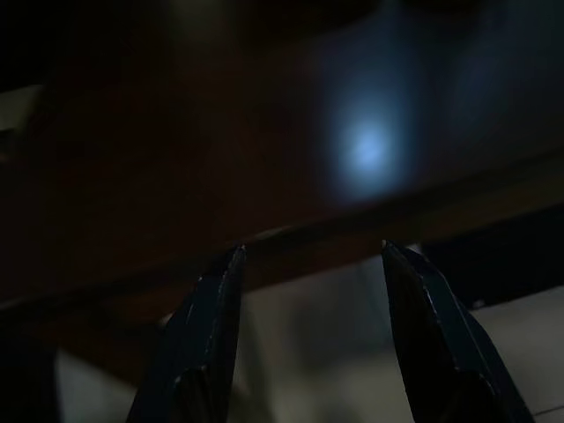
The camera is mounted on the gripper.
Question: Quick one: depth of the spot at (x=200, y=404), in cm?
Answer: 6.8 cm

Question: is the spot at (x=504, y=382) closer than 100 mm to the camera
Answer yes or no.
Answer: yes

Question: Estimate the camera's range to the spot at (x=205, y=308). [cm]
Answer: 7.9 cm

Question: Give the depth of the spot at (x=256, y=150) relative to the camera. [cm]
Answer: 23.3 cm

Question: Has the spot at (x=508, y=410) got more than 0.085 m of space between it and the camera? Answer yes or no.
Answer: no

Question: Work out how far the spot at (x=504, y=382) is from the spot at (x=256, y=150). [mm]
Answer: 192 mm

